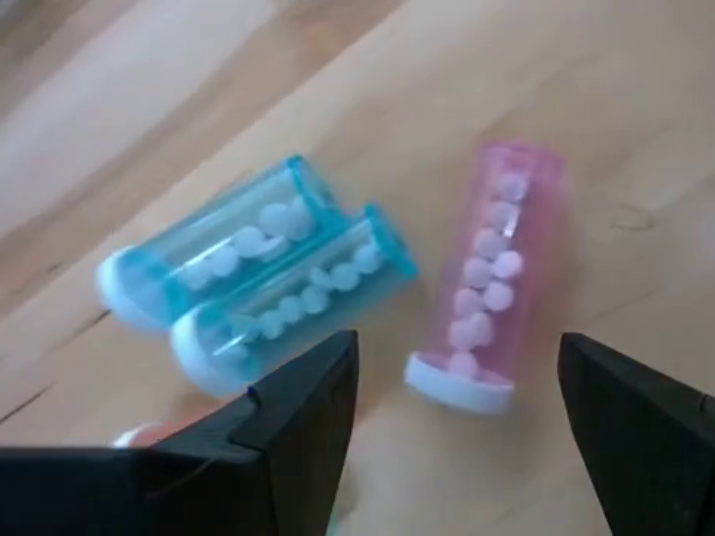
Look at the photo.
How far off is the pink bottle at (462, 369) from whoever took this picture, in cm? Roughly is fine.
Maybe 12 centimetres.
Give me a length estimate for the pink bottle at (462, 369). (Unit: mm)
I make the pink bottle at (462, 369) about 71 millimetres.
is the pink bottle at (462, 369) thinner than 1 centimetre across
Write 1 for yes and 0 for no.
0
